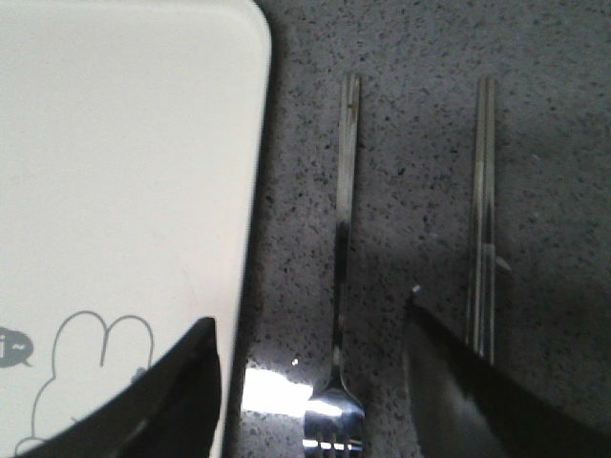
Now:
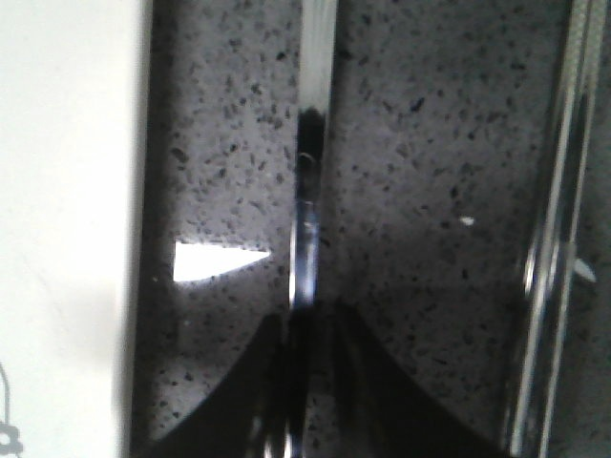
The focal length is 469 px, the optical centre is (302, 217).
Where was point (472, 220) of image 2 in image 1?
[436, 235]
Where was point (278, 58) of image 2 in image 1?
[326, 148]
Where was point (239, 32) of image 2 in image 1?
[305, 135]
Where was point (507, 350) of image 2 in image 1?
[463, 312]
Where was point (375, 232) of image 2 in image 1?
[381, 242]
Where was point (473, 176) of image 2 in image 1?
[434, 209]
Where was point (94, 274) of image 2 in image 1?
[216, 268]
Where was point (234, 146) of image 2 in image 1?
[300, 194]
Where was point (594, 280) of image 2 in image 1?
[510, 269]
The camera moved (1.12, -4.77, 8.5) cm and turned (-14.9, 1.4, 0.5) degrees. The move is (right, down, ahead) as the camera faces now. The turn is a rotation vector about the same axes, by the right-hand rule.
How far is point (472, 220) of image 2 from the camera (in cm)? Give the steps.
Match in image 1: (436, 235)
Lens distortion: small
Corrected for the turn = (436, 235) rotated by (14.9, -1.4, -0.5) degrees = (426, 110)
Shift in y = 110 - 220 = -110 px
Pixels from centre = 110 - 217 = -107 px
Depth = (focal length * move down - pixels from centre * move ahead) / shift = (469 * (-4.77) - (-107) * 8.5) / (-110) = (-2237.13 - (-909.5)) / (-110) = -1327.63 / (-110) = 12.1 cm
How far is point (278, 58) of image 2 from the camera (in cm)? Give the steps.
Match in image 1: (326, 148)
Lens distortion: small
Corrected for the turn = (326, 148) rotated by (14.9, -1.4, -0.5) degrees = (315, 15)
Shift in y = 15 - 58 = -43 px
Pixels from centre = 15 - 217 = -202 px
Depth = (focal length * move down - pixels from centre * move ahead) / shift = (469 * (-4.77) - (-202) * 8.5) / (-43) = (-2237.13 - (-1717)) / (-43) = -520.13 / (-43) = 12.1 cm
